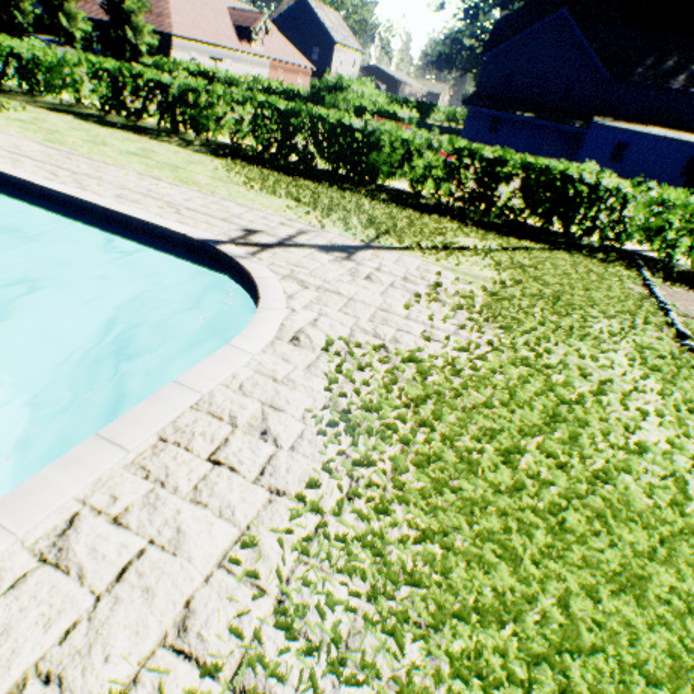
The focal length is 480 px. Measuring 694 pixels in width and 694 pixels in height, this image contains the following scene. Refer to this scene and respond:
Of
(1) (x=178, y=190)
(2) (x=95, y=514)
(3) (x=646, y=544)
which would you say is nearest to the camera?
(2) (x=95, y=514)

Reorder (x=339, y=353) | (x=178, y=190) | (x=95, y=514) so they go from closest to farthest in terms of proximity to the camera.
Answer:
(x=95, y=514)
(x=339, y=353)
(x=178, y=190)

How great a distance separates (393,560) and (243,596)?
0.93m

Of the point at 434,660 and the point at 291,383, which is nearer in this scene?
the point at 434,660

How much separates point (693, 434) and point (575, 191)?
8.58 meters

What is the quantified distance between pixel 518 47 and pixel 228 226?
43775 mm

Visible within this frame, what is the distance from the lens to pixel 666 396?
581cm

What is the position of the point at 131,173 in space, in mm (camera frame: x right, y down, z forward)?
(-4679, -3772, 10042)

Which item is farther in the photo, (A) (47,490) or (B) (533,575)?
(B) (533,575)

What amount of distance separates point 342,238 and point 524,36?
42.7 m

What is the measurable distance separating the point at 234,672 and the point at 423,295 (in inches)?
222

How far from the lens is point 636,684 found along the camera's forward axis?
110 inches

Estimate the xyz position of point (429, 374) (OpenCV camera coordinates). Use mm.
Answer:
(867, 272, 5178)

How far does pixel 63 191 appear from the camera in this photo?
26.0 ft

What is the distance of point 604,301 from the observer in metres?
8.57

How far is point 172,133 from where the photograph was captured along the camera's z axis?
49.6 feet

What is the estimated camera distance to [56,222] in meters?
8.32

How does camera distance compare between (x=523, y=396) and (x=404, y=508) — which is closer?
(x=404, y=508)

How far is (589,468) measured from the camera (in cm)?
439

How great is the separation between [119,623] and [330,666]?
1.07 m

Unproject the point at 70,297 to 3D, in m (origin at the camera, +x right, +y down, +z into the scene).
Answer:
(-5.32, -0.97, 8.95)

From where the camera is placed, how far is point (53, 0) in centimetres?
3336

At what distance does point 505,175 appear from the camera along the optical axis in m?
13.1
